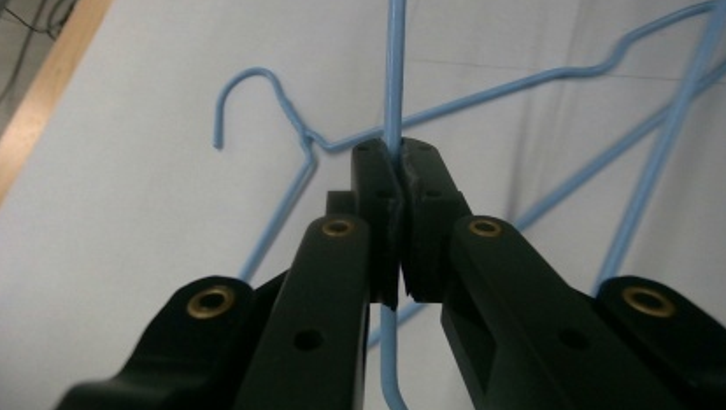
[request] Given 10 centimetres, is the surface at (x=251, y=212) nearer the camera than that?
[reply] No
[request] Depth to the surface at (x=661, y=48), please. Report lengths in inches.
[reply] 7.1 inches
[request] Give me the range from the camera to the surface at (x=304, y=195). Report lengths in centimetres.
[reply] 22.1 centimetres
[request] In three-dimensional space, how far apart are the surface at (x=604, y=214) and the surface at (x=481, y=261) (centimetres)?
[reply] 12.9 centimetres
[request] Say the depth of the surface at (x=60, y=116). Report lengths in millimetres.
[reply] 323 millimetres
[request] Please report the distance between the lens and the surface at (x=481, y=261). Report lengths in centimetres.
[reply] 7.0 centimetres
